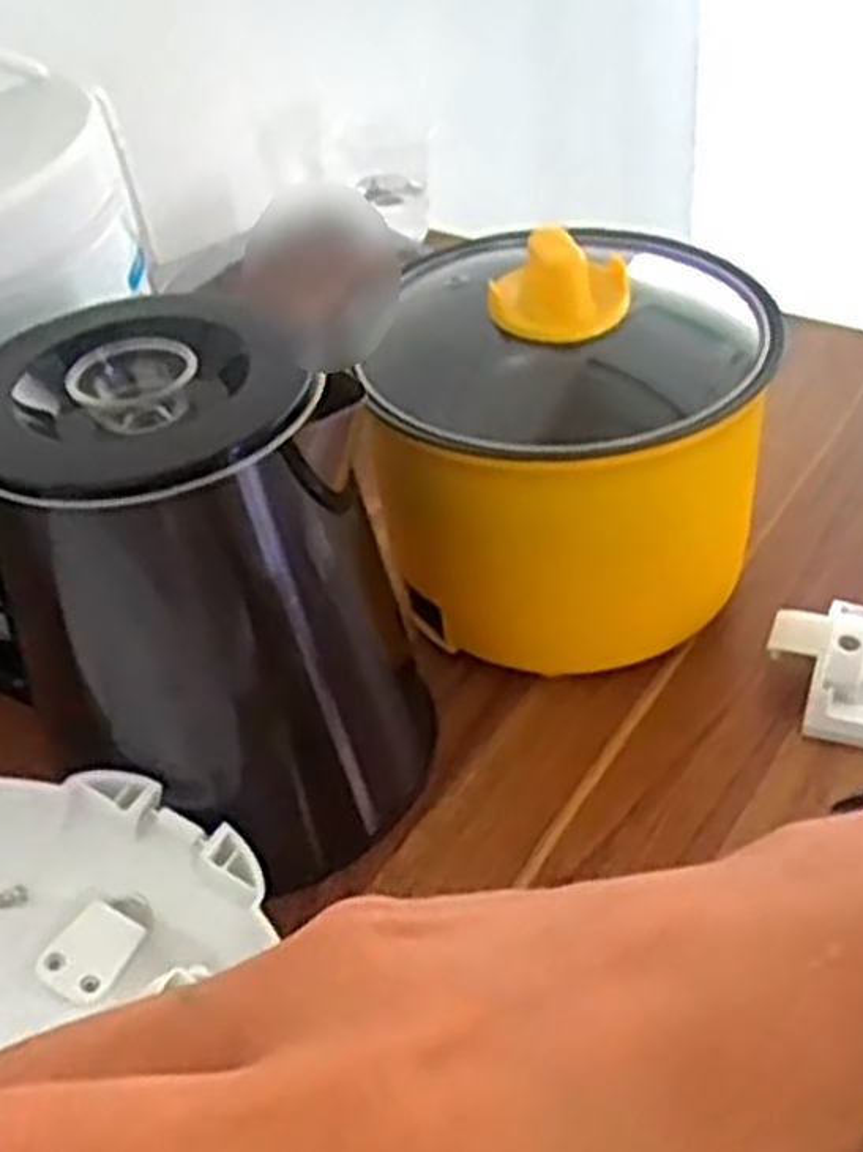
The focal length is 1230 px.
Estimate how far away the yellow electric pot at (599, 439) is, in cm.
51.5
